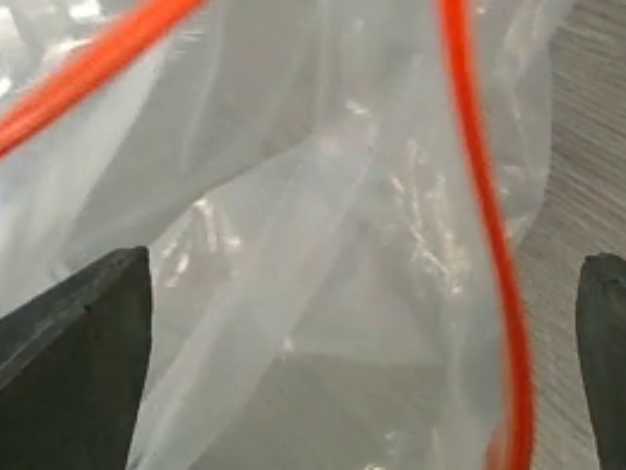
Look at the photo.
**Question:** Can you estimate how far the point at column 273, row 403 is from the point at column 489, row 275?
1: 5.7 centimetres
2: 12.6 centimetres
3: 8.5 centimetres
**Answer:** 2

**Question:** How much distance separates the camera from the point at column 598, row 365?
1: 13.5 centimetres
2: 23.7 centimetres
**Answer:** 1

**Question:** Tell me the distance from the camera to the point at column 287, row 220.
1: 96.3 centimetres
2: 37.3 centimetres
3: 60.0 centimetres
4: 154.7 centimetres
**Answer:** 2

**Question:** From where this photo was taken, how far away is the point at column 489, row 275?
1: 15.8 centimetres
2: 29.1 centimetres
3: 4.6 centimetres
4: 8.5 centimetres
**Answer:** 2

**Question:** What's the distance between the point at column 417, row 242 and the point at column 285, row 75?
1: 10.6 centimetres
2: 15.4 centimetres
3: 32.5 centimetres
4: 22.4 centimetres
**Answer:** 1

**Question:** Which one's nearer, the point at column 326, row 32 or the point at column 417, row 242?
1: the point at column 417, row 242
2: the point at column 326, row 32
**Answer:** 1

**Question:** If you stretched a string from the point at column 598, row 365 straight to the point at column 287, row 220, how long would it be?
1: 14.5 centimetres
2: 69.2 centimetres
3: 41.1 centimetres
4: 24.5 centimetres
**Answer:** 4

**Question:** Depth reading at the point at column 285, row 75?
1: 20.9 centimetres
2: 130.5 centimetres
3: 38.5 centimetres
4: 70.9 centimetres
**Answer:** 3

